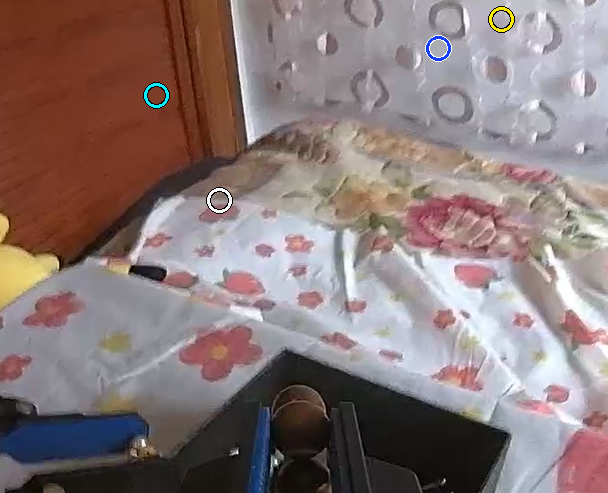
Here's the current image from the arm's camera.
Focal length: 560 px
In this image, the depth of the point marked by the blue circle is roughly 187.3 cm.
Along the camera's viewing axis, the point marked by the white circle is 111.3 cm out.
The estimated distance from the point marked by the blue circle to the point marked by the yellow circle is 26.2 cm.
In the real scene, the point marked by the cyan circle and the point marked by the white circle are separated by 31.8 cm, point to point.
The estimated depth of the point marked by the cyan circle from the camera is 120.7 cm.
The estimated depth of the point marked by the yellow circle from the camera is 170.6 cm.
